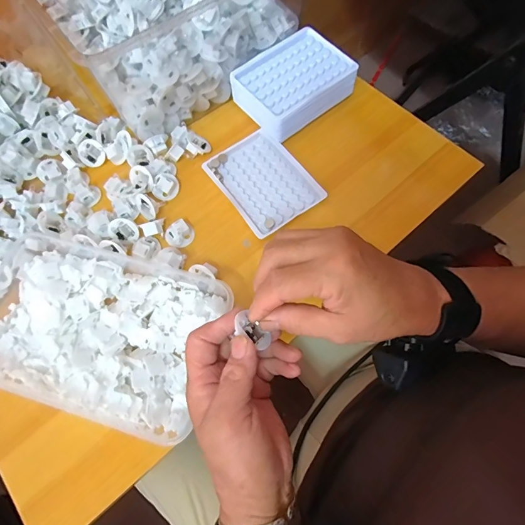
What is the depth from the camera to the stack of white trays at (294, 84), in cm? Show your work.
Edge pixels: (246, 113), (339, 49)
Physical size across the line of sight ≈ 14.2 cm
Apparent size = √((339 - 246)² + (113 - 49)²) = 113 px
Focal length ≈ 350 px
Distance = focal length · physical size / apparent size = 350 · 14.2 / 113 = 44.0 cm
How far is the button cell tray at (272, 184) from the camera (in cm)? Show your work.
Edge pixels: (235, 144), (295, 218)
Physical size across the line of sight ≈ 11.5 cm
Apparent size = √((295 - 235)² + (218 - 144)²) = 95 px
Distance = focal length · physical size / apparent size = 350 · 11.5 / 95 = 42.4 cm
